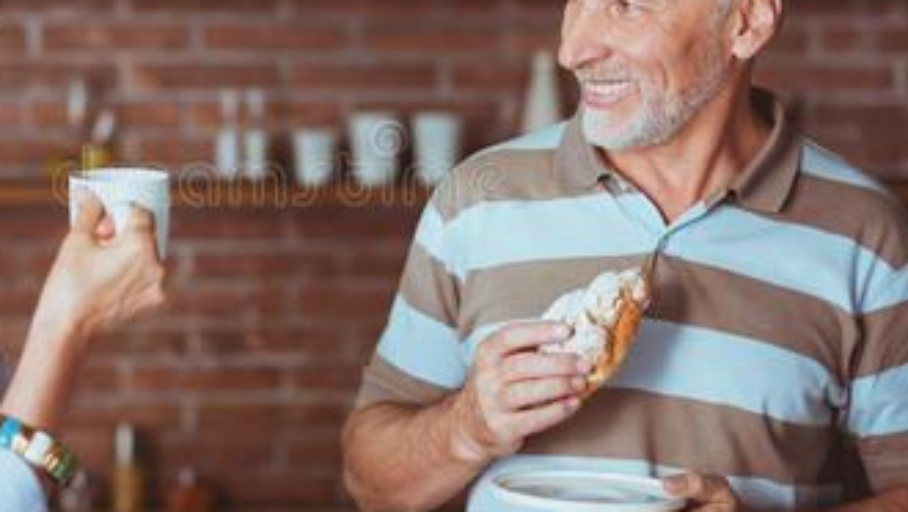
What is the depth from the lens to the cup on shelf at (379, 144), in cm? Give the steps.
Opposite edges: (375, 111), (375, 187)
Real size across the line of sight ~ 16.3 cm
Size in the image = 187 - 111 = 76 px
Focal length ~ 1550 px
Depth = focal length * real size / size in the image = 1550 * 16.3 / 76 = 332.4 cm
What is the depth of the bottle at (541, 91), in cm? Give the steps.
Opposite edges: (545, 49), (537, 130)
Real size across the line of sight ~ 17.8 cm
Size in the image = sqrt((545 - 537)**2 + (130 - 49)**2) = 81 px
Depth = focal length * real size / size in the image = 1550 * 17.8 / 81 = 340.6 cm
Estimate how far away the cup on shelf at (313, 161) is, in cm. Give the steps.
Opposite edges: (313, 128), (313, 187)
Real size across the line of sight ~ 12.6 cm
Size in the image = 187 - 128 = 59 px
Depth = focal length * real size / size in the image = 1550 * 12.6 / 59 = 331.0 cm
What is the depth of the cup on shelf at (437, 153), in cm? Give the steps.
Opposite edges: (432, 111), (432, 186)
Real size across the line of sight ~ 16.2 cm
Size in the image = 186 - 111 = 75 px
Depth = focal length * real size / size in the image = 1550 * 16.2 / 75 = 334.8 cm
